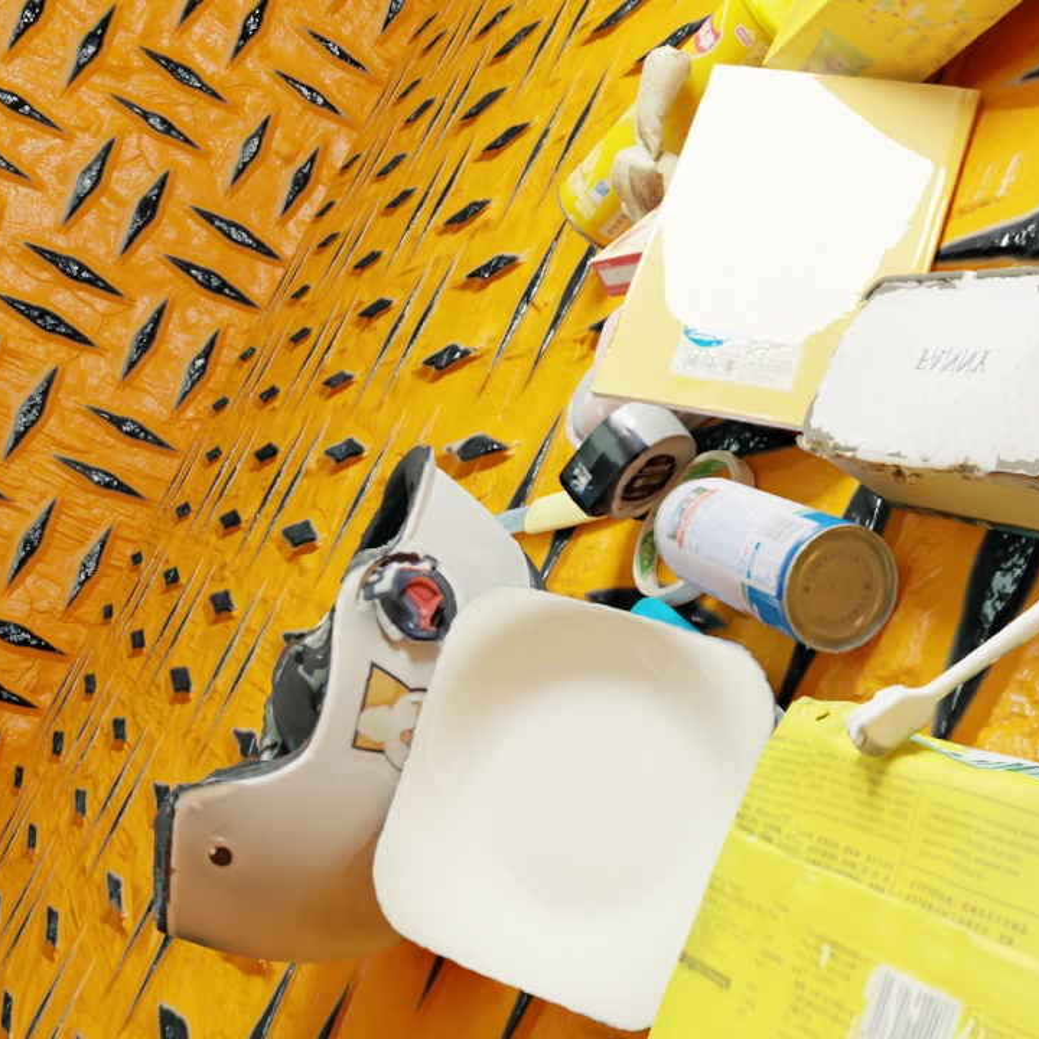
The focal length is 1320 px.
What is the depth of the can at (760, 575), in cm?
58.0
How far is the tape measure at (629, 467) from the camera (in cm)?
71.9
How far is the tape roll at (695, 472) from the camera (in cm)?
68.8
